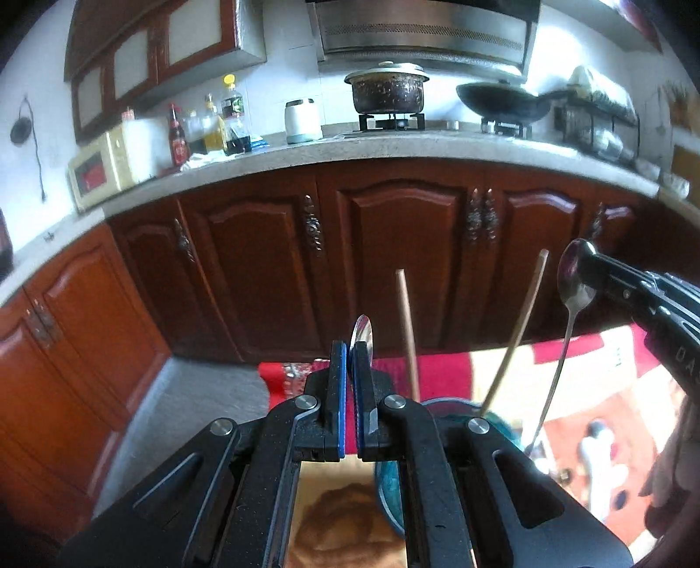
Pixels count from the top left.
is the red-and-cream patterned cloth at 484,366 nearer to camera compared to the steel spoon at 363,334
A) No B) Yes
A
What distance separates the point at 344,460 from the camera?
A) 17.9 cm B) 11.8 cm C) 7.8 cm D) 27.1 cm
D
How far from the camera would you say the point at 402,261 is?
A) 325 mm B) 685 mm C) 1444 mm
B
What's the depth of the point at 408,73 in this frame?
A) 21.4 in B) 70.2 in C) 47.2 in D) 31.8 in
A
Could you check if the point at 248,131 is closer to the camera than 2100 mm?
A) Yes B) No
A
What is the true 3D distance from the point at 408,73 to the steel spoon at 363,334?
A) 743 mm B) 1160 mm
A
